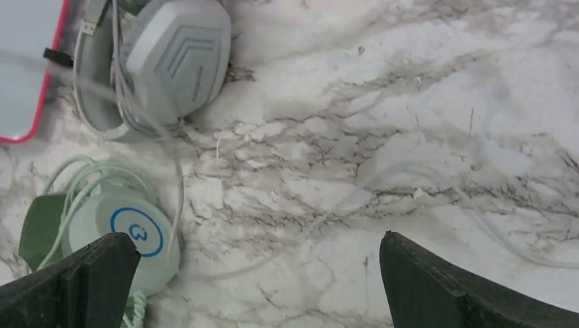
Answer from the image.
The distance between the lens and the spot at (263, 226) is 377 mm.
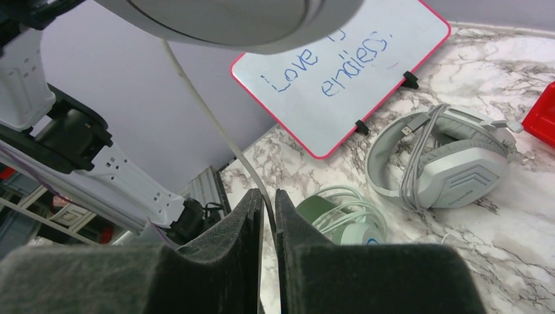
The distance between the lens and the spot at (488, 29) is 608 mm.
